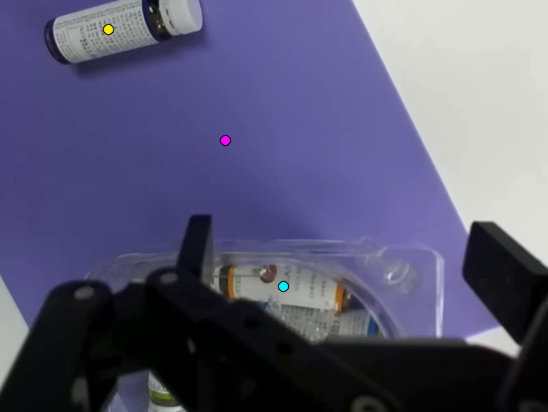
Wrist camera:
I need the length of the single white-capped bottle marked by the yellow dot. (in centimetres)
About 8.1 cm.
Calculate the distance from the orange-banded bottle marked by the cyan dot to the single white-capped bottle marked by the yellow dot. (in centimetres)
Straight line: 15.2 cm.
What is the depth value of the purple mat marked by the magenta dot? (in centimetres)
25.3 cm from the camera.
